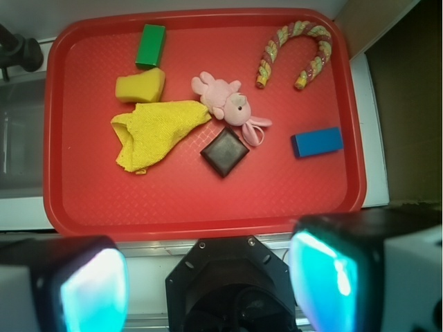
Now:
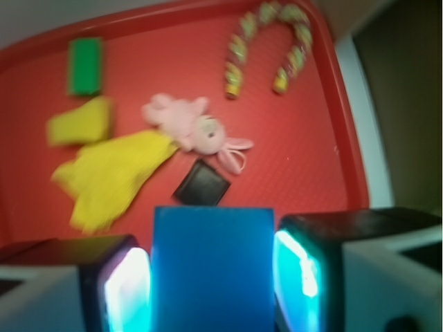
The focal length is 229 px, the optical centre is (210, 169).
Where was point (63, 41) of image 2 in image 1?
[138, 24]
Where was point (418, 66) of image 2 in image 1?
[415, 80]
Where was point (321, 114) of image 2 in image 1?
[332, 112]
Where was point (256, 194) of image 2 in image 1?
[268, 167]
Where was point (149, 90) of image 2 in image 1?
[196, 71]
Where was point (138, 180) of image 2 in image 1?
[177, 134]
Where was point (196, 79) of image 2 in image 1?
[235, 69]
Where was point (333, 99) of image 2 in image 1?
[343, 101]
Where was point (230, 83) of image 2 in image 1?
[262, 75]
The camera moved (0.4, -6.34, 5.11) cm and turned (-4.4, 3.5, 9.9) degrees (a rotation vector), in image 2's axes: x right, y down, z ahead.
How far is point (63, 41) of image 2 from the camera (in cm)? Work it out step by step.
Same point in image 1: (138, 24)
Lens distortion: too large to triangulate
Estimated depth ≈ 22.1 cm
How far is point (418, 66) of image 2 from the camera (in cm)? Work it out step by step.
Same point in image 1: (415, 80)
Lens distortion: too large to triangulate
Estimated depth ≈ 19.2 cm
